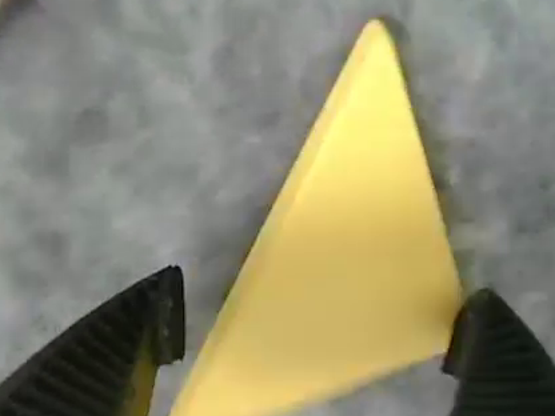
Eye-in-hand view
Input: Less than 50 millimetres from the camera: is that where the yellow triangle at (352,275) is?
Output: No
Input: how far is it the spot at (430,275) to the yellow triangle at (352,275)
(in millimetres)
Output: 15 millimetres
Input: what is distance of the spot at (51,263) to the camera
(in millimetres)
Output: 126 millimetres
Input: camera to the spot at (20,179) distance pls
(in millimetres)
Output: 116 millimetres
Input: what is distance of the spot at (488,154) to the camera
(in millimetres)
Output: 120 millimetres
